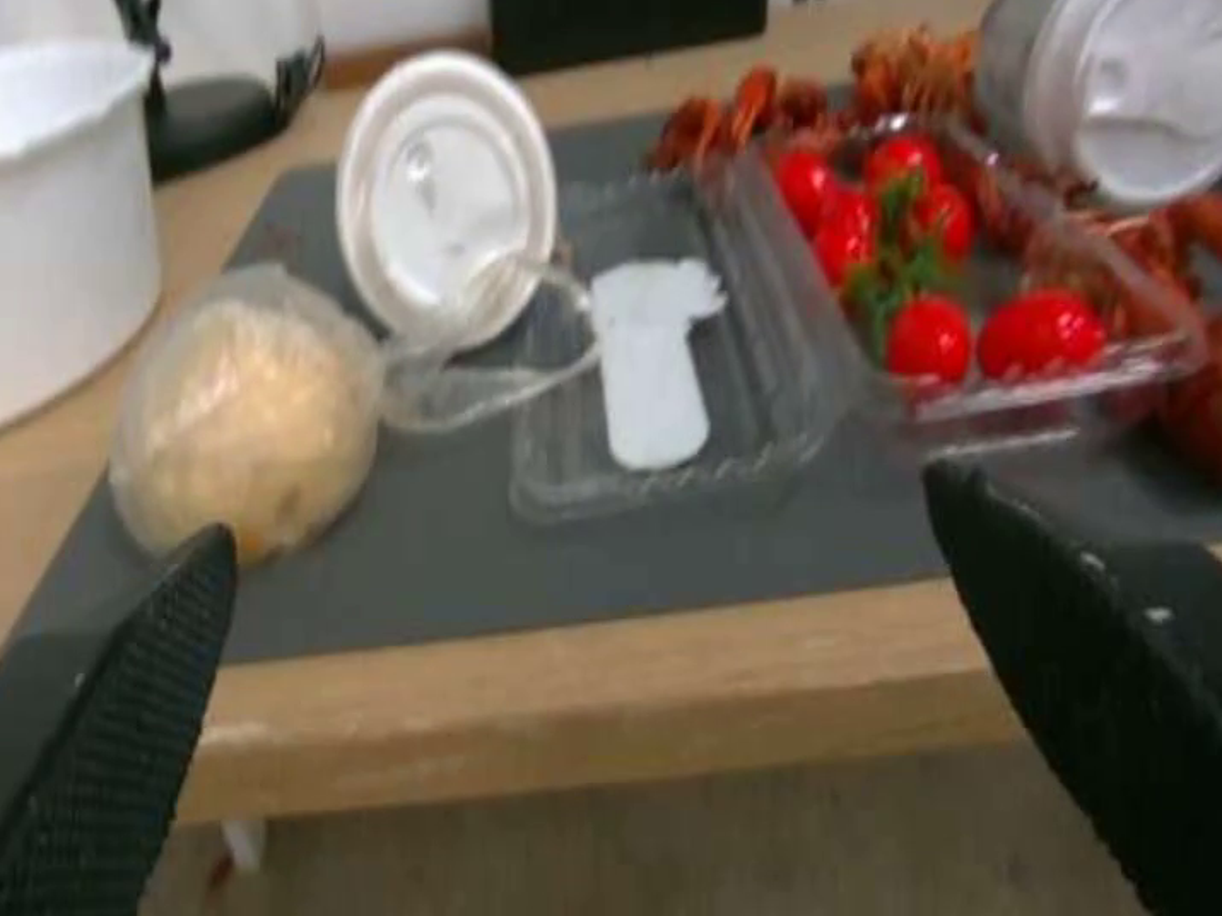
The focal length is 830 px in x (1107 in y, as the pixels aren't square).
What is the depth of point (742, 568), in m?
0.243
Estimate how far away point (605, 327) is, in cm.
34.6
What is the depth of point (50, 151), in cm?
34.1
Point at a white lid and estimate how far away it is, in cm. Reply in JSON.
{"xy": [446, 187], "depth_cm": 33.2}
